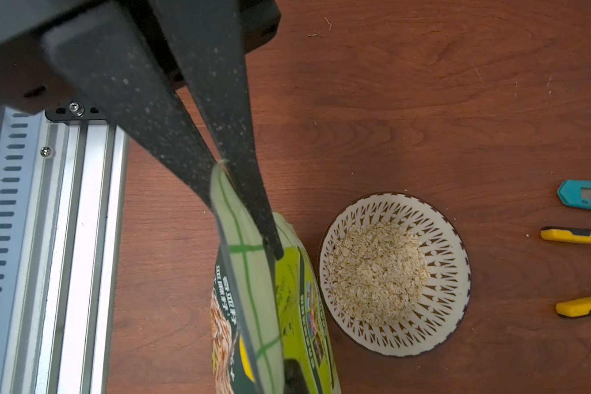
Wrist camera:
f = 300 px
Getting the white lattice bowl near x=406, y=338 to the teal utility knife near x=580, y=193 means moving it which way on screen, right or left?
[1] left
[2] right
[2] right
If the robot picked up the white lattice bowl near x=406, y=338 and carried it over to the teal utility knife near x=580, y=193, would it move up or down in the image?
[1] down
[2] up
[2] up
